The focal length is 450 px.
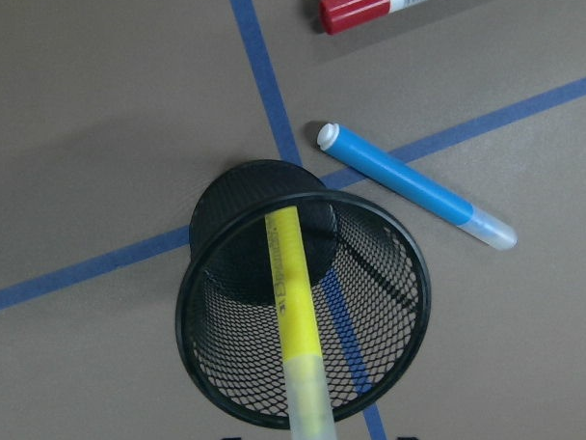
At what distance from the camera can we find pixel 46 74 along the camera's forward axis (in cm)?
20.3

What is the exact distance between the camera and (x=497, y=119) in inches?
10.01

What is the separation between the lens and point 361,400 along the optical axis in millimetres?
164

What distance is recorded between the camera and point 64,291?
0.752 feet

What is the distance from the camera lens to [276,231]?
0.20 m

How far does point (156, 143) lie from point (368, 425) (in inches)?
8.63

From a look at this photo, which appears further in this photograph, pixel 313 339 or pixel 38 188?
pixel 38 188

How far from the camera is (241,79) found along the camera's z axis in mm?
221

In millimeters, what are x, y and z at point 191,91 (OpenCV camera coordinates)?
(-50, -63, 217)

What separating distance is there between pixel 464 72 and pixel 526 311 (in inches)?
6.30

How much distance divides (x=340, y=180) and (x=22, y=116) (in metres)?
0.16

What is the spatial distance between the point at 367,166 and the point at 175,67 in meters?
0.11

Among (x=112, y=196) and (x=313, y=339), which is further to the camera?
(x=112, y=196)

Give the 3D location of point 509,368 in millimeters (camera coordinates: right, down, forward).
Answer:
(146, 100, 304)

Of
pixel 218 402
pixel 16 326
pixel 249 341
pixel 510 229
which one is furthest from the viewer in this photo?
pixel 510 229

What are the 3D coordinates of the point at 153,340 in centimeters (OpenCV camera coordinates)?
(-7.7, 6.6, 24.6)

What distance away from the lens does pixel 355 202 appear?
0.478ft

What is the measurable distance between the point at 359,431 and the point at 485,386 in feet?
0.30

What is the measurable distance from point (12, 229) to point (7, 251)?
0.039 feet

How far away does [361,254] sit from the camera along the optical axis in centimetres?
21.8

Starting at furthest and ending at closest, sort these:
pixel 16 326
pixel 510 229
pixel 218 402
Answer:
pixel 510 229 → pixel 16 326 → pixel 218 402

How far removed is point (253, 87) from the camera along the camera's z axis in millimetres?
223

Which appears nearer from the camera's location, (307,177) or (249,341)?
(249,341)
